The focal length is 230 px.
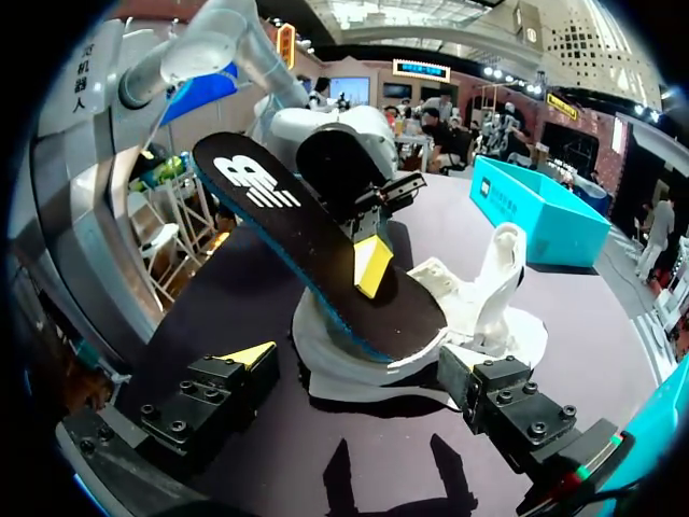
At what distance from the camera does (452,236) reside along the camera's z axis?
1.508 ft

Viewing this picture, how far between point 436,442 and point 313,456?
0.12m

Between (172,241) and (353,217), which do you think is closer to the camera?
(353,217)

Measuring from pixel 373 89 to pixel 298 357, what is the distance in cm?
698.8

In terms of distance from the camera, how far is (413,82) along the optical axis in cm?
473.6

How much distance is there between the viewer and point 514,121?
2918mm

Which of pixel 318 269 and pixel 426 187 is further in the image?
pixel 426 187

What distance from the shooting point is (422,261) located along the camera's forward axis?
38.9 cm

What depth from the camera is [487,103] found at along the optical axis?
167.86 inches

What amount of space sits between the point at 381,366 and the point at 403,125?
2749 millimetres

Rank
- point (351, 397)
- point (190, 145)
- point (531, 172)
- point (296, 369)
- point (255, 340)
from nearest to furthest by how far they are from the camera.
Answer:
point (351, 397) < point (296, 369) < point (255, 340) < point (531, 172) < point (190, 145)

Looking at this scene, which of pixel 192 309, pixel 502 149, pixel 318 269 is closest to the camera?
pixel 318 269

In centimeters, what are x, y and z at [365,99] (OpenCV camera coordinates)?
(16.8, -466.9, 517.5)

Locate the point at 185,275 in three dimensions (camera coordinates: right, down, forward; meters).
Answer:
(-1.419, 0.082, 1.456)

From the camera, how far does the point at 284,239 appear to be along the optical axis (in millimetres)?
109

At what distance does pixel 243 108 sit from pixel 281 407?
4.67m

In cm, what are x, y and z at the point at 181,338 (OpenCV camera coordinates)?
(-25.6, 10.6, 23.9)

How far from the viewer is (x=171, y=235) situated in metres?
1.13

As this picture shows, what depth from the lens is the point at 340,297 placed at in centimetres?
13.1

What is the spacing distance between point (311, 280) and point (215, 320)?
25.1 centimetres

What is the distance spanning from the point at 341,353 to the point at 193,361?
0.708ft

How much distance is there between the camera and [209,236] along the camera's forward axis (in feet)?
6.26

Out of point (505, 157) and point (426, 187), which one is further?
point (505, 157)
